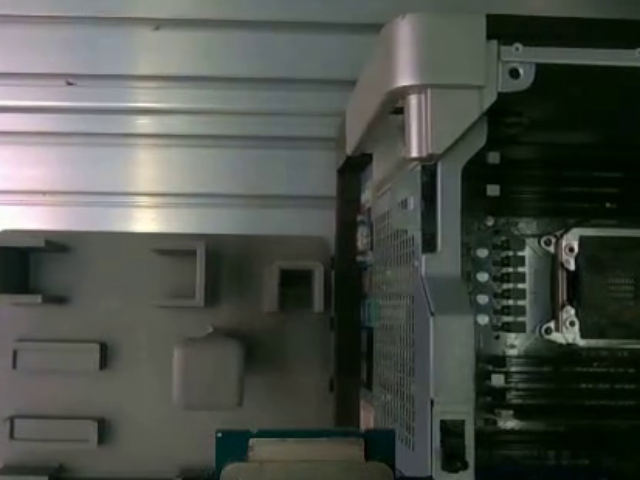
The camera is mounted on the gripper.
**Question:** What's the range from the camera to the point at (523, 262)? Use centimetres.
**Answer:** The point at (523, 262) sits about 39.4 centimetres away.

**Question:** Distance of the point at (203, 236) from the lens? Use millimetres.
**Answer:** The point at (203, 236) sits about 393 millimetres away.

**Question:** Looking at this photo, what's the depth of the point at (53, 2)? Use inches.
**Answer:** It's about 15.9 inches away.

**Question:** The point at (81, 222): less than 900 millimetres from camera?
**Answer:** yes

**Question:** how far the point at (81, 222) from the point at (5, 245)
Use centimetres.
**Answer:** The distance is about 5.6 centimetres.

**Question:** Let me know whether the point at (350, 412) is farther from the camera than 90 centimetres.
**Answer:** no

